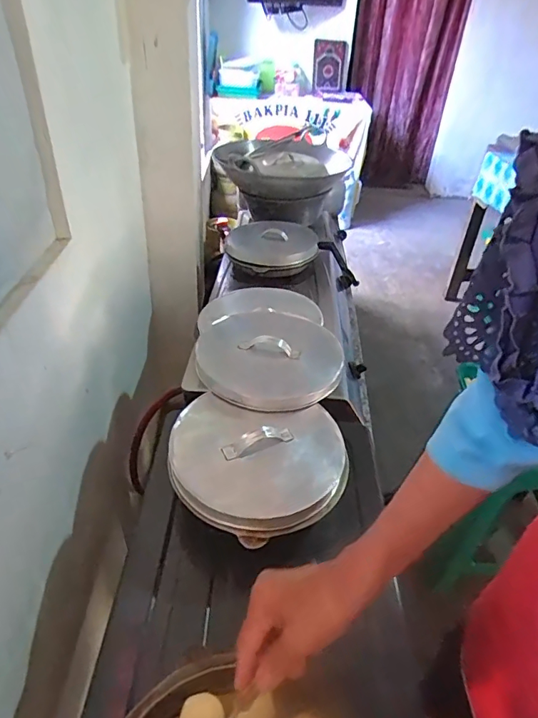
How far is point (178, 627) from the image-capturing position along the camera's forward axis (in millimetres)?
568

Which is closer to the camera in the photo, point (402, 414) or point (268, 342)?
point (268, 342)

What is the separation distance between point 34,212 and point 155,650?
608 mm

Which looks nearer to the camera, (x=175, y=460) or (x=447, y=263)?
(x=175, y=460)

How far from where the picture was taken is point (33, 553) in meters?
0.623

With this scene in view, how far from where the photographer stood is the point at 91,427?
0.871 m

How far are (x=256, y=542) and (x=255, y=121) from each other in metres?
2.538

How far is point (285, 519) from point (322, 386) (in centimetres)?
23.7

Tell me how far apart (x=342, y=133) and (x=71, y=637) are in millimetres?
2649

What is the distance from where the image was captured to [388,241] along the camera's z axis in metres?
2.726

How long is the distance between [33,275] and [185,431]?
310 millimetres

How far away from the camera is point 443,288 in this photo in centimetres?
229.8

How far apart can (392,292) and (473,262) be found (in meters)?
0.389

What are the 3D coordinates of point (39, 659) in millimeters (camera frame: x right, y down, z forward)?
(-373, 488, 750)

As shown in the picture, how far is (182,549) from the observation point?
2.066 ft

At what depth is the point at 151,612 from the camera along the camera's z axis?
57.7cm

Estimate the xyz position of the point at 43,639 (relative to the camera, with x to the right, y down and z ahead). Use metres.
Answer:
(-0.370, 0.462, 0.758)

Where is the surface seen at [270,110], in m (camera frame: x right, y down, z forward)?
(0.010, -1.407, 2.616)

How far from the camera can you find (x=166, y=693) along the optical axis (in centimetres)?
45.6

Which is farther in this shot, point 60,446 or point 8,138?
point 60,446

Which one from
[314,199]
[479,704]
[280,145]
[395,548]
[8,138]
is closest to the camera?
[395,548]

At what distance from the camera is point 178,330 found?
4.494 ft

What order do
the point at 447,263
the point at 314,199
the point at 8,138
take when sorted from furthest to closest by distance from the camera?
the point at 447,263 > the point at 314,199 > the point at 8,138
